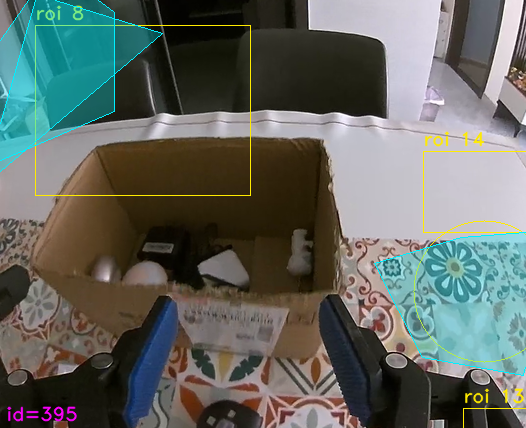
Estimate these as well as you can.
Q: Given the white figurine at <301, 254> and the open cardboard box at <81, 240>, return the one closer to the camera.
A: the open cardboard box
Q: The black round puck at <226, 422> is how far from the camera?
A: around 8.5 inches
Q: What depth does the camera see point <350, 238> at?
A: around 14.6 inches
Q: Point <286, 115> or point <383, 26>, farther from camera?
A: point <383, 26>
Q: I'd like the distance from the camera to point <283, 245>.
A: around 13.9 inches
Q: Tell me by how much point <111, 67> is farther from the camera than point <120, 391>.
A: around 21.1 inches
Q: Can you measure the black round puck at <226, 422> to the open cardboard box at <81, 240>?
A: around 8.6 inches
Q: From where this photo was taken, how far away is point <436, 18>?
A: around 38.7 inches
